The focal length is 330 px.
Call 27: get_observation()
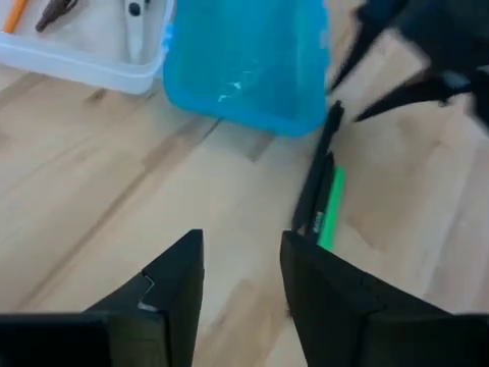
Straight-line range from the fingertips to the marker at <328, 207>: 17.9 cm.
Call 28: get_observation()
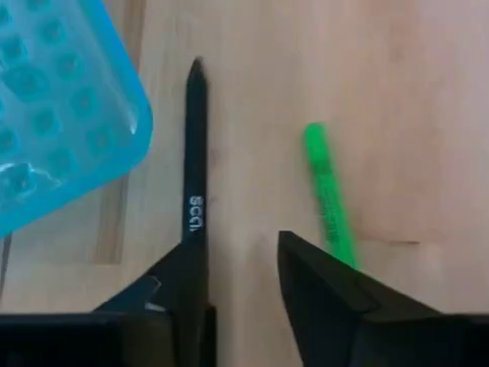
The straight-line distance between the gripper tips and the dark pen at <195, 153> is 4.8 cm.
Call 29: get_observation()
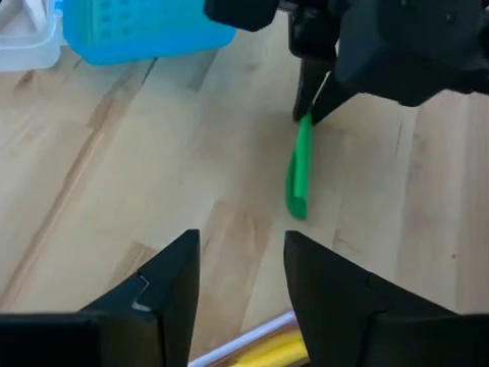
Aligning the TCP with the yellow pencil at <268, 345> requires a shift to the right.
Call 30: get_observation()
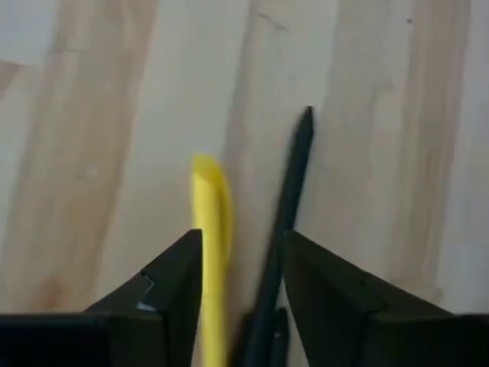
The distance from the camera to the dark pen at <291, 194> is 18.3 cm.
